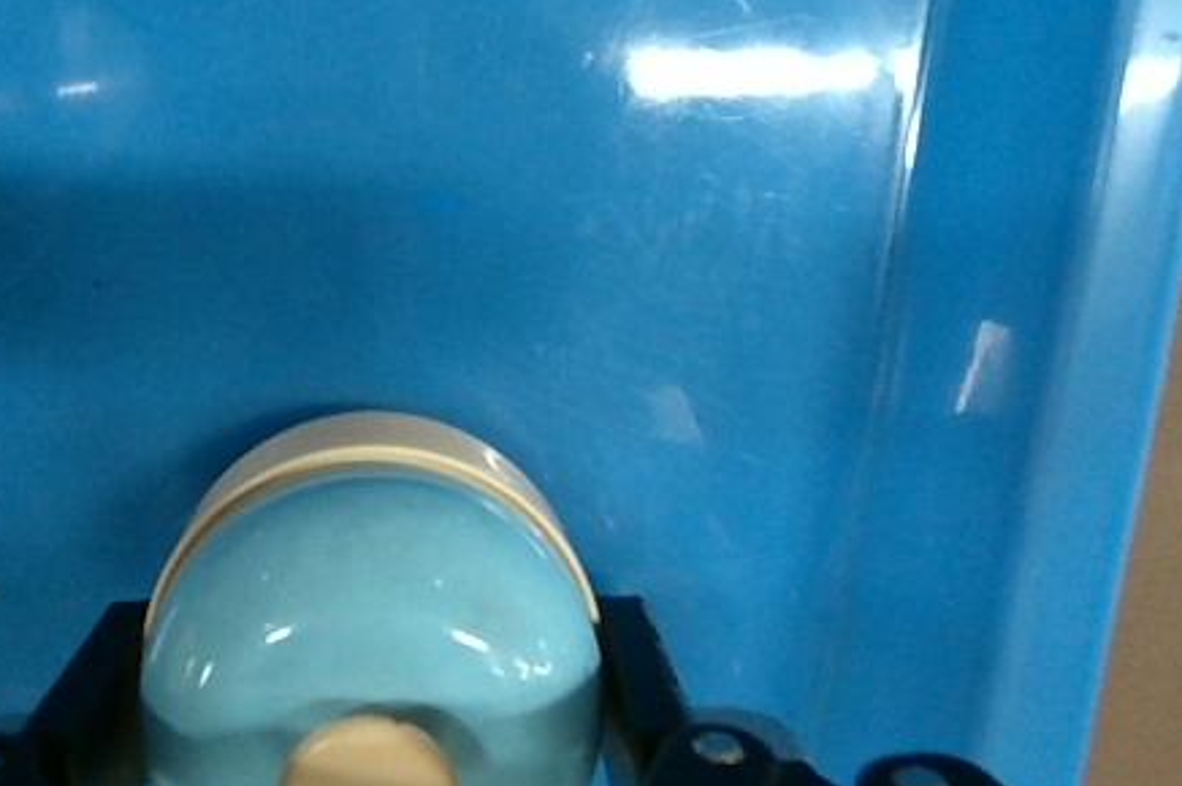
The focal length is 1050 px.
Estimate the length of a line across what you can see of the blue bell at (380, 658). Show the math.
Physical size ≈ 5.5 cm
Endpoints: (142, 658), (600, 658)
Size in pixels = 600 − 142 = 458 px
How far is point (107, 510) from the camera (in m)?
0.163
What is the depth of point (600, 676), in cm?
13.1
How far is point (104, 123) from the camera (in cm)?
15.8
